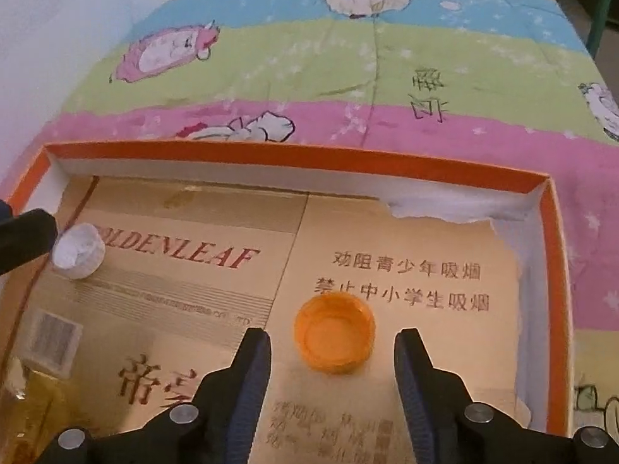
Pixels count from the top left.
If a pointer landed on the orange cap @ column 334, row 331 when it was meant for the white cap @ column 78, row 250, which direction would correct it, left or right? Left.
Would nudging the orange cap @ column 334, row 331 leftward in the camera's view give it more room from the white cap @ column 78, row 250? No.
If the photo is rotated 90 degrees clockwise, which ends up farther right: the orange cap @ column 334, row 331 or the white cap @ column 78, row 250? The white cap.
